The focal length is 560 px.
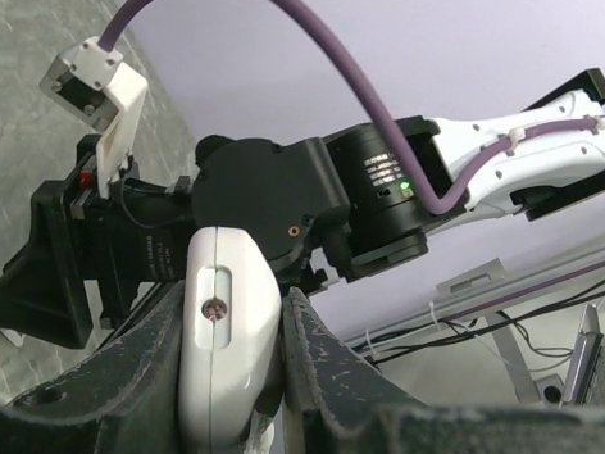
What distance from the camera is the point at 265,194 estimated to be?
0.803 ft

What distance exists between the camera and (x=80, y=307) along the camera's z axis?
0.306 m

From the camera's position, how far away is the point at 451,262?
878 mm

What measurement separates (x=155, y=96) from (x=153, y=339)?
2.231 feet

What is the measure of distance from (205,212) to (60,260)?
0.100m

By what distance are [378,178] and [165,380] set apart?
9.20 inches

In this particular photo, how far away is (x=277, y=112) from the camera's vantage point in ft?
2.618

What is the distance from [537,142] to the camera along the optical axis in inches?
15.20

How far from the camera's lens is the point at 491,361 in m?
1.057

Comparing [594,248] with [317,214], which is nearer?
[317,214]

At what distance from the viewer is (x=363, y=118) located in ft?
2.590

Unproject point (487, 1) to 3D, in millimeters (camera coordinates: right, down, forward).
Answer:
(237, -289, 726)

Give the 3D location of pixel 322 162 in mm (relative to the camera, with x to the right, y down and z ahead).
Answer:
(9, -29, 249)

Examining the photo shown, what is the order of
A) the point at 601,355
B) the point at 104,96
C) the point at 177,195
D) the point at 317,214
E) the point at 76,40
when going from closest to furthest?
the point at 317,214, the point at 104,96, the point at 177,195, the point at 76,40, the point at 601,355

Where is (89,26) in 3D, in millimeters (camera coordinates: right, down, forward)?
(-256, -240, 646)

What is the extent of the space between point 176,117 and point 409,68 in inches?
12.88

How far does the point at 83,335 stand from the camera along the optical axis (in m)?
0.316

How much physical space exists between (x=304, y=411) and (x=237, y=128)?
2.515 ft

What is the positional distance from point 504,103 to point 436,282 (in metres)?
0.290

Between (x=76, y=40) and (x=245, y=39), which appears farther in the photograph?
(x=245, y=39)

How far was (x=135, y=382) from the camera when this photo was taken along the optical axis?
0.081 meters

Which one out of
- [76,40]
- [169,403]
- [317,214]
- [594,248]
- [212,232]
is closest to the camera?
[169,403]

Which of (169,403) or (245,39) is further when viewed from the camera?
(245,39)
